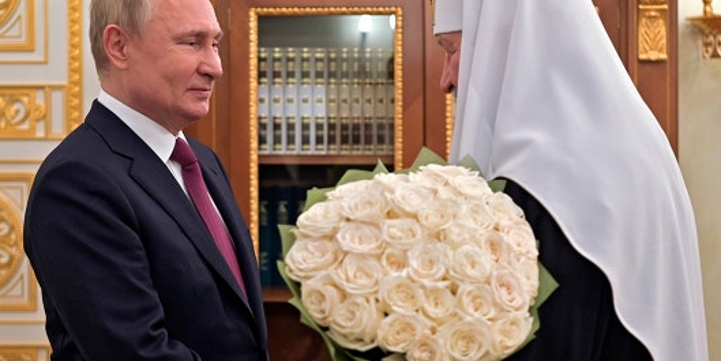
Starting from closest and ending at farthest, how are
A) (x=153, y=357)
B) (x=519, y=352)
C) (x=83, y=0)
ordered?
(x=519, y=352) → (x=153, y=357) → (x=83, y=0)

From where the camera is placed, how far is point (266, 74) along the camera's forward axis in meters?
3.59

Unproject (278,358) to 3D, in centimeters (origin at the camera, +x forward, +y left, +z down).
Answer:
(361, 27, 59)

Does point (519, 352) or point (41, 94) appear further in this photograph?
point (41, 94)

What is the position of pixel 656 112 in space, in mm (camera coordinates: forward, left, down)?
(3504, -952, -219)

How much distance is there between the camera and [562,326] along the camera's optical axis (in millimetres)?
1385

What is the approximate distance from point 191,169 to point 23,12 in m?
1.70

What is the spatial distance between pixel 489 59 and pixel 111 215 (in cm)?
65

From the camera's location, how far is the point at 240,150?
3.58 metres

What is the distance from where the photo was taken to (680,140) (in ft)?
13.4

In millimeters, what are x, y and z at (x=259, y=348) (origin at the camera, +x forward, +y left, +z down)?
(1956, 180, 300)

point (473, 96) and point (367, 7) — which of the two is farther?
point (367, 7)

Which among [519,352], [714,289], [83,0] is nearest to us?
[519,352]

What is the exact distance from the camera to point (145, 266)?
1.74m

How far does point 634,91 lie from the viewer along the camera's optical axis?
1.55 metres

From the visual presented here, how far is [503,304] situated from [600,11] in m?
2.44

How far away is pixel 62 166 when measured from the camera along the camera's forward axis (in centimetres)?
176

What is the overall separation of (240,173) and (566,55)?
218 centimetres

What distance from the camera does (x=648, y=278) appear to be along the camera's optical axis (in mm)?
1442

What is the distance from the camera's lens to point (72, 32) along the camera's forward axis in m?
3.44

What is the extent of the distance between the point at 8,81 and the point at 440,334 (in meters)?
2.59

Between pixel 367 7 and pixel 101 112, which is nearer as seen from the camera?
pixel 101 112

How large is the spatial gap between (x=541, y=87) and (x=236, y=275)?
77cm
